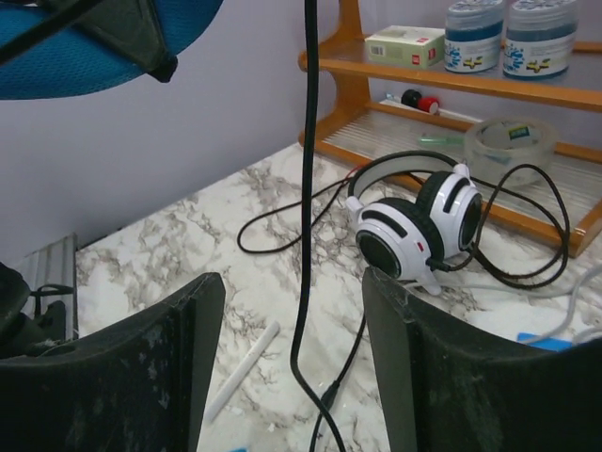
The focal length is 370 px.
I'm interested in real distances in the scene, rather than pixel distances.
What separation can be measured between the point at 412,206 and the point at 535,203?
0.170 metres

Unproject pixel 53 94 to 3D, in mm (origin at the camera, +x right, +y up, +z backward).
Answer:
(-108, 58, -157)

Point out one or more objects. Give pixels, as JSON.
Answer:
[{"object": "thin black cable", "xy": [307, 188]}]

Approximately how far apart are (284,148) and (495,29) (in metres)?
0.437

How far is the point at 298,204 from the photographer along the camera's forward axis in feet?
1.967

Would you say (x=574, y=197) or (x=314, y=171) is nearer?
(x=574, y=197)

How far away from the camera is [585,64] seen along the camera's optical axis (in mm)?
408

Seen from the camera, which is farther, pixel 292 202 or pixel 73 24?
pixel 292 202

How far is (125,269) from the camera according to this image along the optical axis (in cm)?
58.3

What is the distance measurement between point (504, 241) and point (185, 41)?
1.357ft

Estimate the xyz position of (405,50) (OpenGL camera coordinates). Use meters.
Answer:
(0.139, 0.243, -0.499)

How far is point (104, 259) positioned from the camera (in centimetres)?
61.9

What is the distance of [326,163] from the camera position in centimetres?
67.8

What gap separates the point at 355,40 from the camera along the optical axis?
2.256 ft

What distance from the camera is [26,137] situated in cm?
59.1

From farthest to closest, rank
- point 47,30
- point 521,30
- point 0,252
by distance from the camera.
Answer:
point 0,252
point 521,30
point 47,30

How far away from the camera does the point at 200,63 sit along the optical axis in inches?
25.95
